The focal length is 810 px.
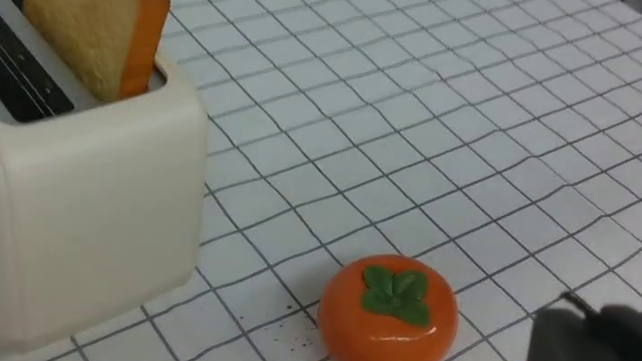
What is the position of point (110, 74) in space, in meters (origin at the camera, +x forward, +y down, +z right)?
(0.404, -0.054, -0.107)

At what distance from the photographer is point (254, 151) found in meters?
0.635

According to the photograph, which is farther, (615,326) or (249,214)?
(249,214)

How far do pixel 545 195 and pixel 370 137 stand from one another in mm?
149

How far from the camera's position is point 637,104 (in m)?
0.807

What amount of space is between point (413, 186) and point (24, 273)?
0.333m

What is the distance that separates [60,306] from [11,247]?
2.44 inches

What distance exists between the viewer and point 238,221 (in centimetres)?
57.7

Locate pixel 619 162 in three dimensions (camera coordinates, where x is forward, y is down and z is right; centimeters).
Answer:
(73.1, -1.6, 26.2)

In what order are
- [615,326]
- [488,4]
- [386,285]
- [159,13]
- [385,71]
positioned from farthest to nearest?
[488,4]
[385,71]
[386,285]
[159,13]
[615,326]

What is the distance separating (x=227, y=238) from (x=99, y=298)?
0.127m

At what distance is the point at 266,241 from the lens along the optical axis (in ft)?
1.866

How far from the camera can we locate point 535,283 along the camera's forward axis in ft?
1.952

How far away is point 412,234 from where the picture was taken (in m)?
0.605

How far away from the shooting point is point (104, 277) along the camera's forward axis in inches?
17.50

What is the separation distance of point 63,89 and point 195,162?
0.255 feet

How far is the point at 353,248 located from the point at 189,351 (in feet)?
0.483

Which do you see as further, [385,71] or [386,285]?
[385,71]

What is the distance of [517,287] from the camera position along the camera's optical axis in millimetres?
590

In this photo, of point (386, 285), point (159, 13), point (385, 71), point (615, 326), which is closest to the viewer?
point (615, 326)

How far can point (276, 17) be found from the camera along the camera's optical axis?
78.7 cm

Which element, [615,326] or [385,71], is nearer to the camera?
[615,326]

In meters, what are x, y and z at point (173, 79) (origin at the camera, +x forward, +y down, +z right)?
(0.412, -0.052, -0.076)
